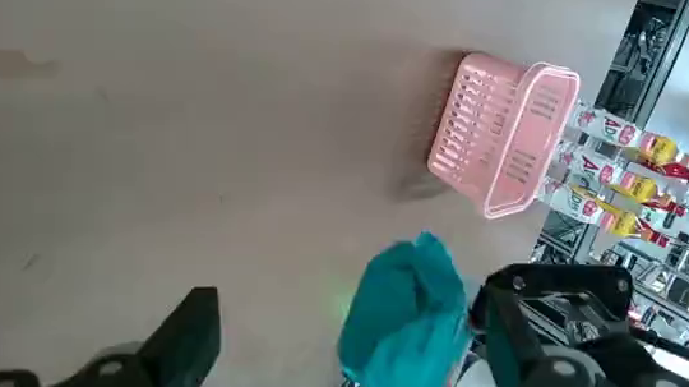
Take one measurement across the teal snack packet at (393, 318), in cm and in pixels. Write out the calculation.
Physical size: about 5.2 cm
Edges: (352, 301), (466, 350)
Size in pixels = sqrt((466 - 352)^2 + (350 - 301)^2) = 124 px
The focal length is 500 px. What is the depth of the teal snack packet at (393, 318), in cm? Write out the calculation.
Depth = focal length * physical size / size in pixels = 500 * 5.2 / 124 = 21.0 cm
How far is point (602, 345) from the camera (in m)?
0.211
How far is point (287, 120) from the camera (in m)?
0.643
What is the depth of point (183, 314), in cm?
12.2
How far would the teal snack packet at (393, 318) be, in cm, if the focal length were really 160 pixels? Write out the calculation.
Depth = focal length * physical size / size in pixels = 160 * 5.2 / 124 = 6.7 cm
